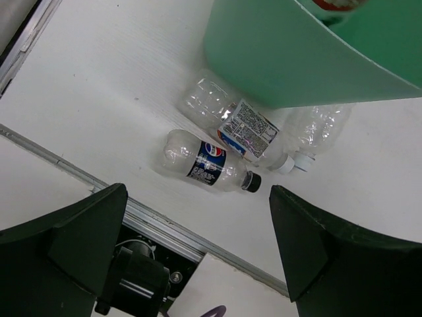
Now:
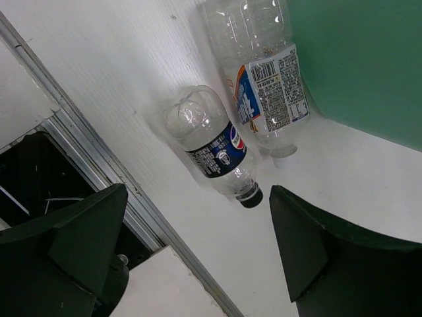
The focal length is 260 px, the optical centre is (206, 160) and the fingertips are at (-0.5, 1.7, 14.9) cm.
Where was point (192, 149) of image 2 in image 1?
[188, 172]
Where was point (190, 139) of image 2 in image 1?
[183, 167]
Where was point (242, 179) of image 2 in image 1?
[234, 174]
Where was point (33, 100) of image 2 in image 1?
[75, 188]
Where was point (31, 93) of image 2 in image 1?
[73, 184]
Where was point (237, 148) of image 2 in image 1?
[217, 156]
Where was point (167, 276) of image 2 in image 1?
[218, 278]
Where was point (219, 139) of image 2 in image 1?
[199, 156]
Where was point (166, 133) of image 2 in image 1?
[170, 171]
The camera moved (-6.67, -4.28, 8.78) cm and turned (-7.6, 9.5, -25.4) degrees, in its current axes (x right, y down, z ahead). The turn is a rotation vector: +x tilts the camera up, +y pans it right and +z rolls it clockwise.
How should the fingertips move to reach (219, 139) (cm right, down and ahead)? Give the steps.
Match in image 1: (199, 156)
Lens distortion: small
With the camera's turn undone = (199, 156) rotated by (7.6, -9.5, 25.4) degrees = (166, 110)
Parallax in x = 166 - 219 = -53 px
Pixels from centre = 166 - 206 = -40 px
Depth = (focal length · move right - pixels from centre · move ahead) / parallax = (260 · (-6.67) - (-40) · 8.78) / (-53) = (-1734.2 - (-351.2)) / (-53) = -1383 / (-53) = 26.1 cm
Right of the camera = (x - centre x) · depth / focal length = (219 - 206) · 26.1 / 260 = 1.3 cm
Down from the camera = (y - centre y) · depth / focal length = (139 - 160) · 26.1 / 260 = -2.1 cm
Offset = (right, down, depth) - fingertips = (1.3, -2.1, 26.1) - (-0.5, 1.7, 14.9) = (1.8, -3.8, 11.2) cm
Between the fingers? no
